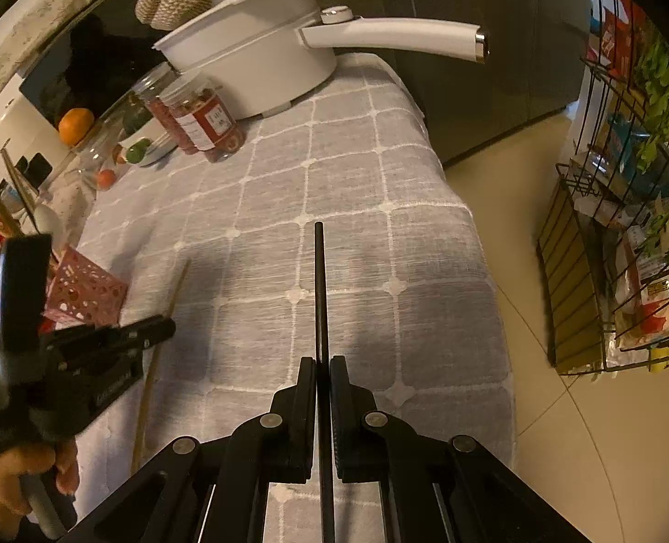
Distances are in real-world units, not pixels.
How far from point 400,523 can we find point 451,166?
70.6cm

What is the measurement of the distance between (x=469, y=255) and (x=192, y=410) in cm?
23.9

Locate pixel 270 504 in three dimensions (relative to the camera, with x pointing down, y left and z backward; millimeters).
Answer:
(150, 40, -135)

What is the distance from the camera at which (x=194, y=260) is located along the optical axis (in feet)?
0.83

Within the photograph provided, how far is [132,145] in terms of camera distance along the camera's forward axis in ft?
1.02

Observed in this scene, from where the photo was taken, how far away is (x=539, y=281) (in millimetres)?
446

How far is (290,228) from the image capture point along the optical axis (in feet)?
0.78

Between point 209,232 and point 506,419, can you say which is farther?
point 209,232

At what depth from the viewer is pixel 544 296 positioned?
43.0cm

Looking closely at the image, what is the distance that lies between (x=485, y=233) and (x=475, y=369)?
45.7 centimetres

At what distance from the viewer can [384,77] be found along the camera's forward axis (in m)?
0.32

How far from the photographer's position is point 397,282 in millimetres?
188

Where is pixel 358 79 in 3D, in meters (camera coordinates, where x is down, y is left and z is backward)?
(-0.267, -0.035, -0.327)

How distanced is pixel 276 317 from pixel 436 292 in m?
0.11

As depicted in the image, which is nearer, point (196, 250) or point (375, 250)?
point (375, 250)

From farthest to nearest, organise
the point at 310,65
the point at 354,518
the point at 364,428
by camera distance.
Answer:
the point at 310,65, the point at 354,518, the point at 364,428

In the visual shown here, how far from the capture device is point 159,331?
18.6cm

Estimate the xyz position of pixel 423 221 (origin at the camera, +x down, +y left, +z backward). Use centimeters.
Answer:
(-3.9, -6.7, -20.5)

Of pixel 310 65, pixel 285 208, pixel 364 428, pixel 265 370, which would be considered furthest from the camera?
pixel 310 65

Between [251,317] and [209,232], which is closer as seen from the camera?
[251,317]

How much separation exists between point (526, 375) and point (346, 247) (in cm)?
41.2

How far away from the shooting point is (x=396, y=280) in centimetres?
18.9

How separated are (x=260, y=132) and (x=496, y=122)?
1.927 feet
